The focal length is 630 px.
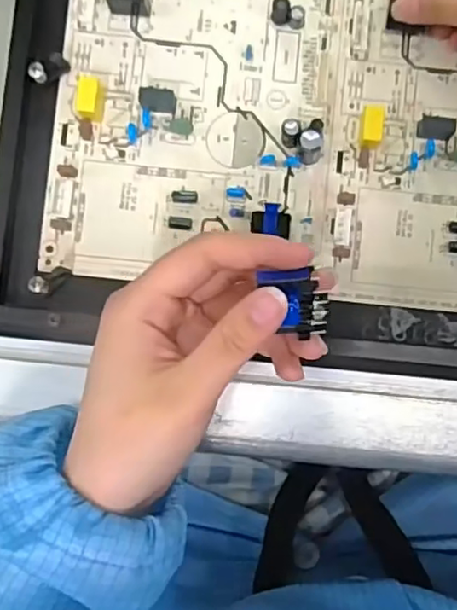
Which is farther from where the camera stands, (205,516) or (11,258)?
(205,516)

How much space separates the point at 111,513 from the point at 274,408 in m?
0.103

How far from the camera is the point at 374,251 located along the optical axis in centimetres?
32.7

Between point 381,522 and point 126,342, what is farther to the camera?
point 381,522

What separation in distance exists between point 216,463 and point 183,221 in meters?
0.250

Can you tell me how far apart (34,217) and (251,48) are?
145 mm

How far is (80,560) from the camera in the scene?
0.234 m

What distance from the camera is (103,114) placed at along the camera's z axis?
0.341 meters

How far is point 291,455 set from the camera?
0.312 m

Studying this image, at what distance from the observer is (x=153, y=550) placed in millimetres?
248

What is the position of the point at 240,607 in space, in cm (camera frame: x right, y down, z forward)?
(0.7, 15.7, 32.6)

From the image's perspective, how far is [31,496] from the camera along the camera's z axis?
9.63 inches

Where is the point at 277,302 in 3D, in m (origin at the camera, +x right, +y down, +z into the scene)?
(0.017, -0.001, 0.220)

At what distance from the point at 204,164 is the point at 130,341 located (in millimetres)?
131

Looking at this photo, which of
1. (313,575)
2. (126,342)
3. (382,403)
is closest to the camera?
(126,342)

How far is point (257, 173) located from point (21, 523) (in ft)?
0.656

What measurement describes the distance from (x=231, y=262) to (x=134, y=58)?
16.2 centimetres

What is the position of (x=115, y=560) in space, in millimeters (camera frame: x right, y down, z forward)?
(-42, 95, 238)

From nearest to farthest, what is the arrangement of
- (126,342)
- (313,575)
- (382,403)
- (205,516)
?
(126,342), (382,403), (313,575), (205,516)

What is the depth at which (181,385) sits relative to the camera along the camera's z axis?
0.234 meters

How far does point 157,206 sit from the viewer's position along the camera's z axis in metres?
0.337

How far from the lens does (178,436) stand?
23.9 cm

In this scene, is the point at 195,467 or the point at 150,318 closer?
the point at 150,318
